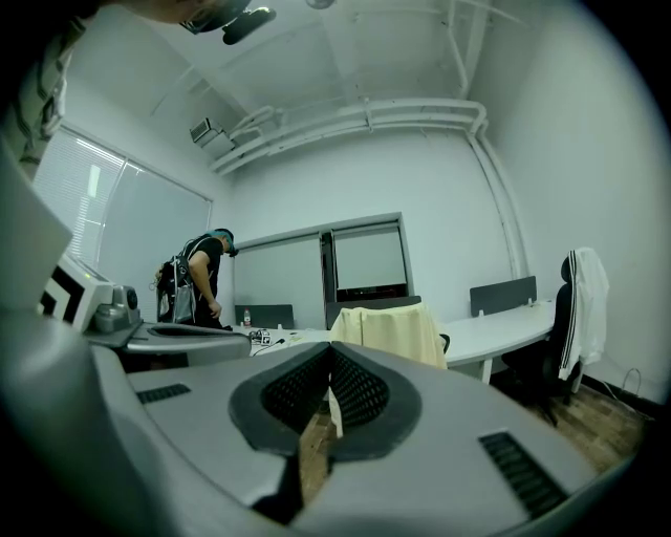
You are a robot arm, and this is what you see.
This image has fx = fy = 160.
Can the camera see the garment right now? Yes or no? Yes
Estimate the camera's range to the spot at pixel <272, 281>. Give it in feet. Approx. 5.8 feet
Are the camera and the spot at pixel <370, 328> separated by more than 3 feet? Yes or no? No
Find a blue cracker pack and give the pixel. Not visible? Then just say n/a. n/a
